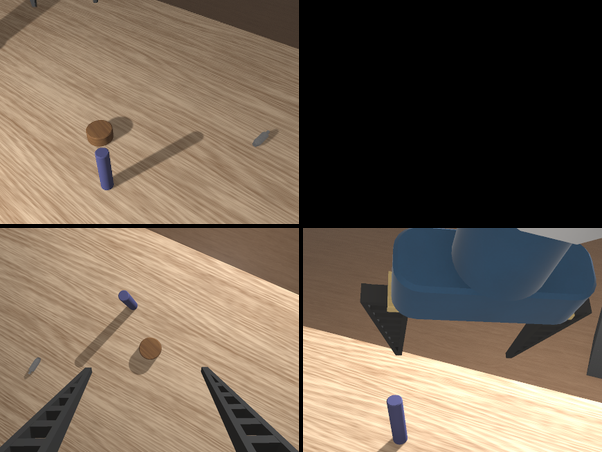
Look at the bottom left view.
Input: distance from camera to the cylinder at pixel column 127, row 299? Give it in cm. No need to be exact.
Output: 30 centimetres
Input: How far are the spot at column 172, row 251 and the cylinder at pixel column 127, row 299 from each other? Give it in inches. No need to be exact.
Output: 6 inches
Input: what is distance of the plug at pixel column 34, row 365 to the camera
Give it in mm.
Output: 389 millimetres
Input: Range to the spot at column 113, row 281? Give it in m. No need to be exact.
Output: 0.38 metres
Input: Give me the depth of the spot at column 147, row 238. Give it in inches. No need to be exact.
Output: 15 inches
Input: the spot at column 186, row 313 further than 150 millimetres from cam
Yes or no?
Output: Yes
